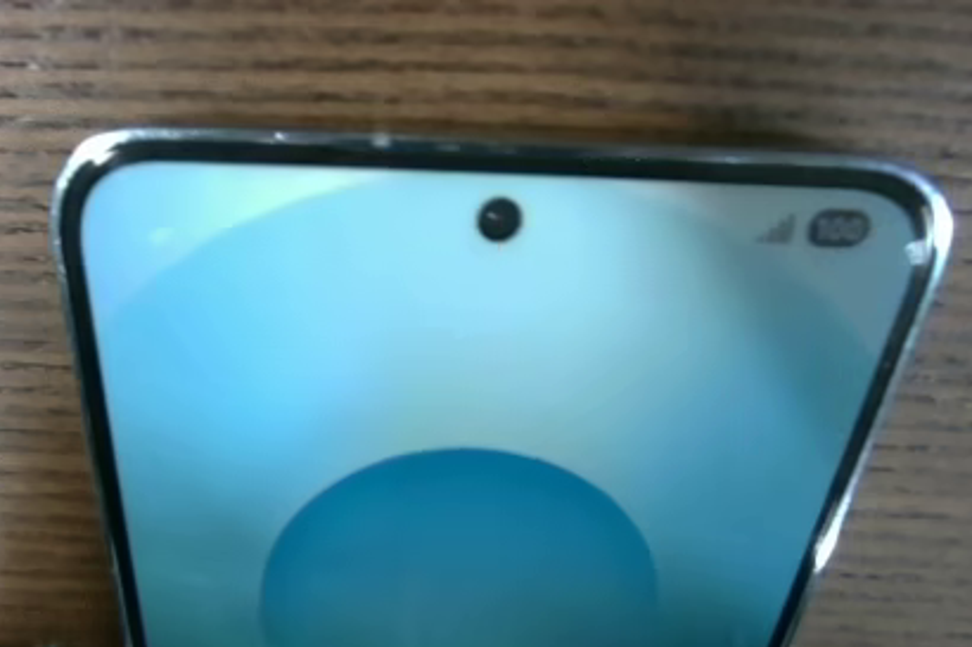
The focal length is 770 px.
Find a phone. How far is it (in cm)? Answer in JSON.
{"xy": [487, 375], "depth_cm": 6.6}
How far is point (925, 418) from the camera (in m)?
0.080
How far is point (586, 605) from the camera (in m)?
0.078
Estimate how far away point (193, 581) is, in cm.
7.8
